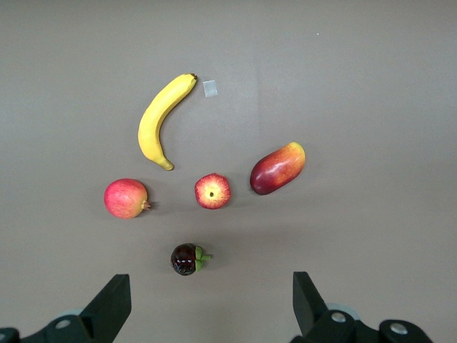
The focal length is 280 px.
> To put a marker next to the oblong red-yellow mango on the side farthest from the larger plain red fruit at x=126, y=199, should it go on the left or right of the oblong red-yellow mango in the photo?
right
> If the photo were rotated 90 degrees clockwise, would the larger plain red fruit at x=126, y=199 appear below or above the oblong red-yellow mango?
above
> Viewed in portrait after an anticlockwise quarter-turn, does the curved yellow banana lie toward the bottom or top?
bottom
